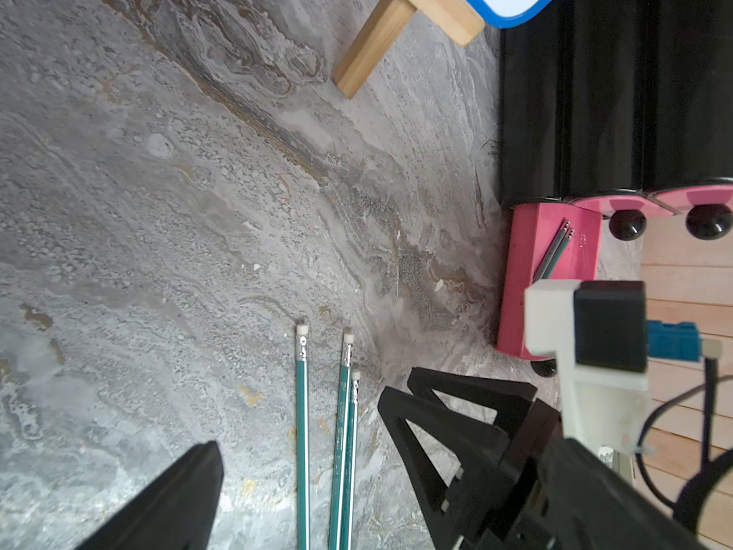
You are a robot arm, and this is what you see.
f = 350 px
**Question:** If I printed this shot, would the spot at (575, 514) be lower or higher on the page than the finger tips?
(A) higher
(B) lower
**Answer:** (B) lower

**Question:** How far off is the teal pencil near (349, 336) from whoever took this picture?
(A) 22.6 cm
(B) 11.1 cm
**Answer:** (A) 22.6 cm

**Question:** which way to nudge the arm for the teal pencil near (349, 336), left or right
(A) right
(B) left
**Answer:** (B) left

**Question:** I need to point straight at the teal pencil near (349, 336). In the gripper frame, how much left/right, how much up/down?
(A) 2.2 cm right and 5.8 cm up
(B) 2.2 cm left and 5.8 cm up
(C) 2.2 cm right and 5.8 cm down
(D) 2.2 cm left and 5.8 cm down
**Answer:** (D) 2.2 cm left and 5.8 cm down

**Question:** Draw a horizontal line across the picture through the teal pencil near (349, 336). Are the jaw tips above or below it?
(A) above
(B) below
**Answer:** (B) below

